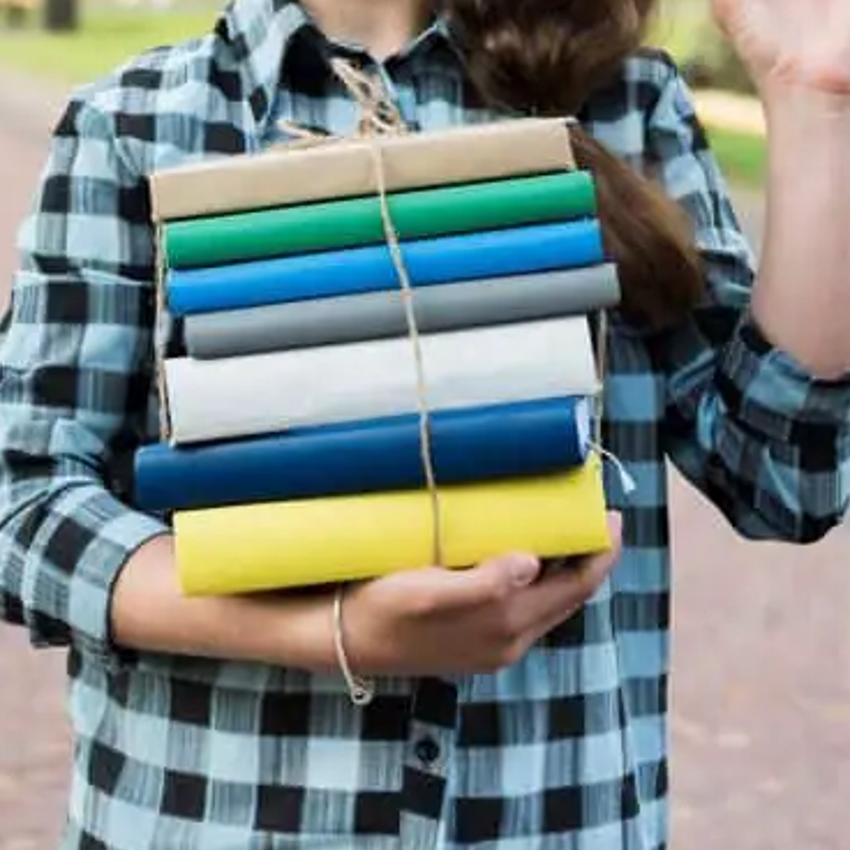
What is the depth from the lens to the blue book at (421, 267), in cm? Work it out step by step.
Edges: (166, 295), (601, 242)
Real size across the view ~ 32.8 cm
Apparent size = sqrt((601 - 166)**2 + (295 - 242)**2) = 438 px
Focal length ~ 2210 px
Depth = focal length * real size / apparent size = 2210 * 32.8 / 438 = 165.5 cm
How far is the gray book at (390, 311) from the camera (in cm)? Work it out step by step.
Edges: (179, 338), (618, 288)
Real size across the view ~ 32.5 cm
Apparent size = sqrt((618 - 179)**2 + (338 - 288)**2) = 442 px
Depth = focal length * real size / apparent size = 2210 * 32.5 / 442 = 162.5 cm
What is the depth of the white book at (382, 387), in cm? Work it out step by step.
Edges: (163, 404), (595, 352)
Real size across the view ~ 31.9 cm
Apparent size = sqrt((595 - 163)**2 + (404 - 352)**2) = 435 px
Depth = focal length * real size / apparent size = 2210 * 31.9 / 435 = 162.1 cm
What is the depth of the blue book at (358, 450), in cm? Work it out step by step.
Edges: (131, 485), (592, 432)
Real size across the view ~ 33.7 cm
Apparent size = sqrt((592 - 131)**2 + (485 - 432)**2) = 464 px
Depth = focal length * real size / apparent size = 2210 * 33.7 / 464 = 160.5 cm
